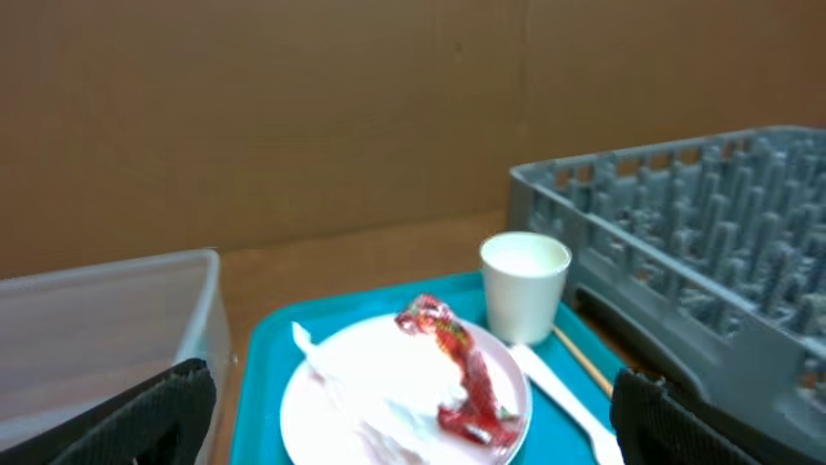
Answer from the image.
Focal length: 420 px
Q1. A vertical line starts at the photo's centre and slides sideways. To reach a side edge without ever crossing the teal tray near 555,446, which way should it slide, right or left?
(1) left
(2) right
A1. 1

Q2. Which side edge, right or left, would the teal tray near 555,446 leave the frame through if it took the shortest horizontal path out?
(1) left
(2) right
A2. 2

